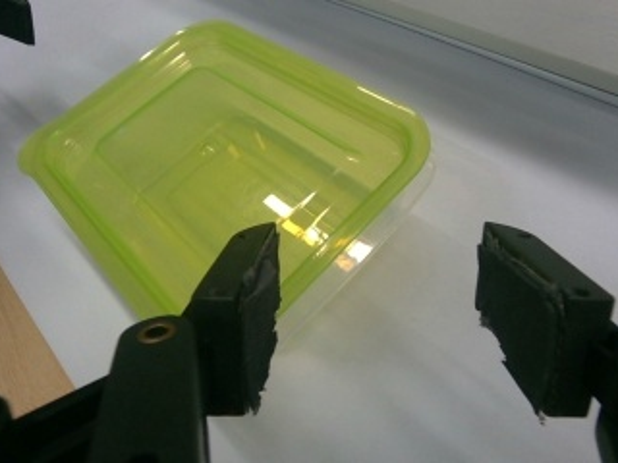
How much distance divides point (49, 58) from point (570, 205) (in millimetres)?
372

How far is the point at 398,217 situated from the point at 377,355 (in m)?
0.062

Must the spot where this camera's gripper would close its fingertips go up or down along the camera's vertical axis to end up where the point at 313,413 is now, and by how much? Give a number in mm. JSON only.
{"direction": "down", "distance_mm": 60}

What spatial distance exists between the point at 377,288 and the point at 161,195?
0.390ft

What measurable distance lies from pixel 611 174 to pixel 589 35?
74 millimetres

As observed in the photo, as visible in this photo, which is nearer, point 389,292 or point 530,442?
point 530,442

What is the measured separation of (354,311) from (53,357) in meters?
0.139

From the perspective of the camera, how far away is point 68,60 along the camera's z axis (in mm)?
328

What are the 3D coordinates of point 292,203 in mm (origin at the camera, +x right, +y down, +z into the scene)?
(-7, -13, 197)

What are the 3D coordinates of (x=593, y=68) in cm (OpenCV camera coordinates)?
(12.8, -7.4, 17.8)

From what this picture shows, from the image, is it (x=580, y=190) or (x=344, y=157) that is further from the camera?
(x=344, y=157)

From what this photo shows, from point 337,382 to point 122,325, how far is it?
10.4 centimetres

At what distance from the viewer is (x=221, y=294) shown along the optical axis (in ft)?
0.219

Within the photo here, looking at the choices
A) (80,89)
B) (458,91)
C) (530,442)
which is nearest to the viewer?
(530,442)

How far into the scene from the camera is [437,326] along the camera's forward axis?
0.511ft

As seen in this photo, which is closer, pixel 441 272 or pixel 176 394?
pixel 176 394

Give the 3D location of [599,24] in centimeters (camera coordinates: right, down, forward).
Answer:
(14.0, -10.1, 19.0)

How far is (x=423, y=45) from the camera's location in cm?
23.5

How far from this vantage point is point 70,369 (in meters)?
0.192

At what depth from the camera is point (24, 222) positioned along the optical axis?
0.248 metres

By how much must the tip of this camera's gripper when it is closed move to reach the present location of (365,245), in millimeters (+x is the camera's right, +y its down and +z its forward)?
(7, 0, 70)

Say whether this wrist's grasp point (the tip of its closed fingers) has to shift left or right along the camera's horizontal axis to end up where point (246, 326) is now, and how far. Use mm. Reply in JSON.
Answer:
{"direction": "left", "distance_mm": 28}

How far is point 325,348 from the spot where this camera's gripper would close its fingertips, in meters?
0.067

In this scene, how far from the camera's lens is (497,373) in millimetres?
142

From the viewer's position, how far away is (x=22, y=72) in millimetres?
336

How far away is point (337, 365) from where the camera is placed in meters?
0.160

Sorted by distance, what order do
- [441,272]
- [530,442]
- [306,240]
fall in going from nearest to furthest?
[530,442], [441,272], [306,240]
